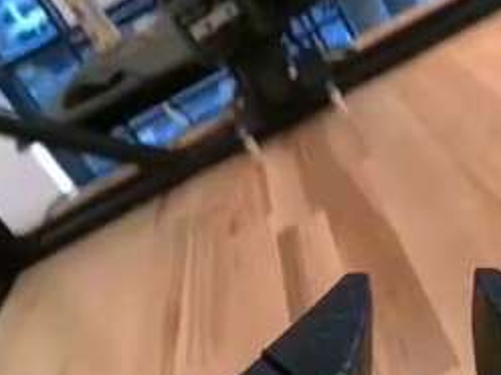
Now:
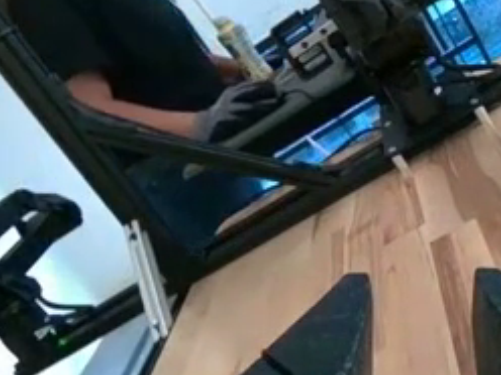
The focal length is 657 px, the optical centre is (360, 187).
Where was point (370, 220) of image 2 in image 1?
[217, 208]
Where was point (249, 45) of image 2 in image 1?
[97, 8]
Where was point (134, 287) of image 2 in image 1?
out of view
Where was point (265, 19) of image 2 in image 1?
out of view
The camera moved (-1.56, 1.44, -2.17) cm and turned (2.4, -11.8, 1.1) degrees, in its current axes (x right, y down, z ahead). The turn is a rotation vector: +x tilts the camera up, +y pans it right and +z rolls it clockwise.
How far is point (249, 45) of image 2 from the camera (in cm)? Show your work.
Match in image 1: (97, 8)
Lens distortion: small
Without the rotation = (97, 8) rotated by (-2.4, 11.8, -1.1) degrees = (243, 50)
Disparity in x = 243 - 249 = -6 px, too small to triangulate
Depth by eye ≈ 164.6 cm
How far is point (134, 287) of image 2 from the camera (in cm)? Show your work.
Match in image 1: out of view, so can't triangulate
Depth by eye ≈ 88.7 cm
